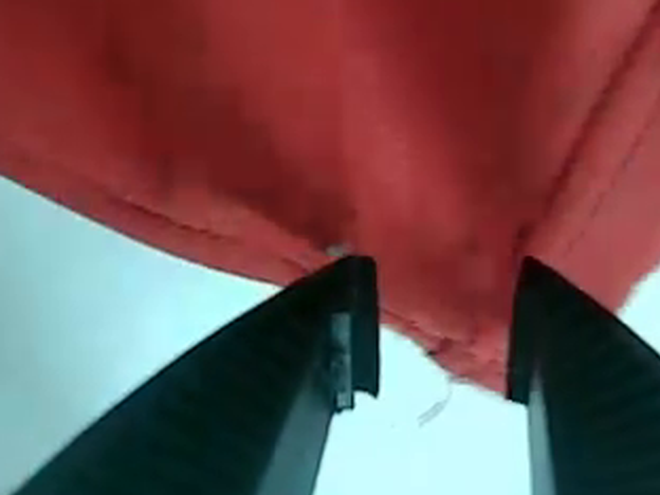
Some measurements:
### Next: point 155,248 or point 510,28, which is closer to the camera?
Point 510,28

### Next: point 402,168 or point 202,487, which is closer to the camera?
Point 202,487

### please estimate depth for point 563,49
Approx. 14.6 cm

